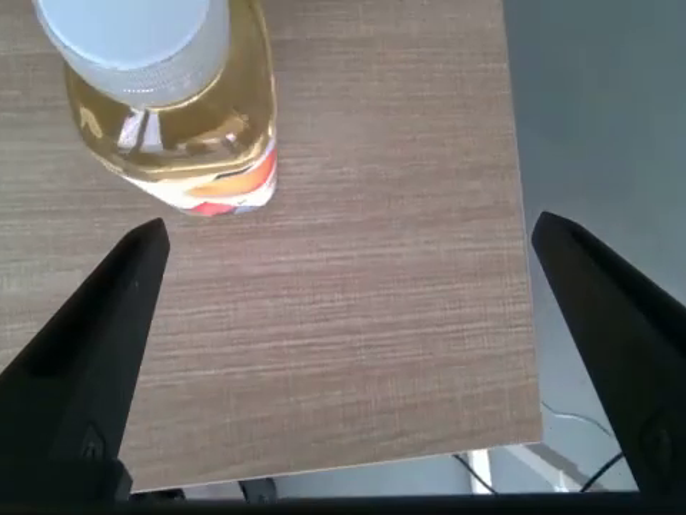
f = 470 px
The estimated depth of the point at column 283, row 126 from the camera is 26.4 cm.
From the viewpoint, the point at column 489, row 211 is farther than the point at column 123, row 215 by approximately 4.1 cm.
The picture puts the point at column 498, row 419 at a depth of 27.8 cm.
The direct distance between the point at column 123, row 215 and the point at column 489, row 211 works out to 20.9 cm.
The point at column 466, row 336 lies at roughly 27.8 cm from the camera.
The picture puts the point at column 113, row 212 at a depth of 24.2 cm.
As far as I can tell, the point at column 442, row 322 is 27.8 cm from the camera.
